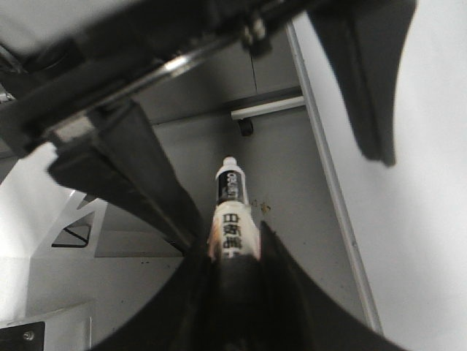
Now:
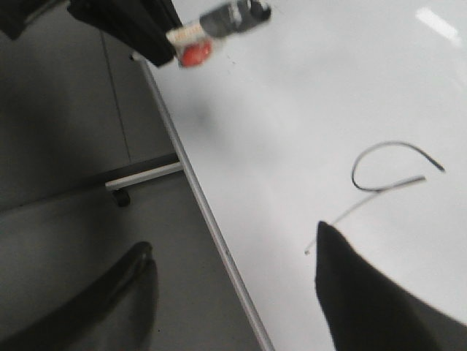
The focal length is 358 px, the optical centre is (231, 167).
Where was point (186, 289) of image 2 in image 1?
[299, 228]
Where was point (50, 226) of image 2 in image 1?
[181, 146]
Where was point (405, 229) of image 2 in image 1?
out of view
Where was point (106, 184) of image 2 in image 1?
[232, 113]
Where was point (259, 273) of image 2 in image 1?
[390, 281]
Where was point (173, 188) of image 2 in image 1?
[298, 122]
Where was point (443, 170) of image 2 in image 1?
out of view
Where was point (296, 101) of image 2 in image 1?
out of view
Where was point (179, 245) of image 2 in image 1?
[297, 183]
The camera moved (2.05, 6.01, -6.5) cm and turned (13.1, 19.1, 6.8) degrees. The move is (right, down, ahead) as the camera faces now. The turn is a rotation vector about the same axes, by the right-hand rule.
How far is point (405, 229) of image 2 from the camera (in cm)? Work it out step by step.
Same point in image 1: out of view, so can't triangulate
Depth ≈ 30.3 cm
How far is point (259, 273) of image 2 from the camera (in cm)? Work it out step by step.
Same point in image 1: (390, 281)
Lens distortion: small
Corrected for the turn = (390, 281) rotated by (-13.1, -19.1, -6.8) degrees = (286, 350)
Shift in y = 350 - 273 = 77 px
Pixels from centre = 350 - 167 = 183 px
Depth = (focal length × move down - pixels from centre × move ahead) / shift = (358 × 6.01 - 183 × (-6.5)) / 77 = (2151.58 - (-1189.5)) / 77 = 3341.08 / 77 = 43.4 cm
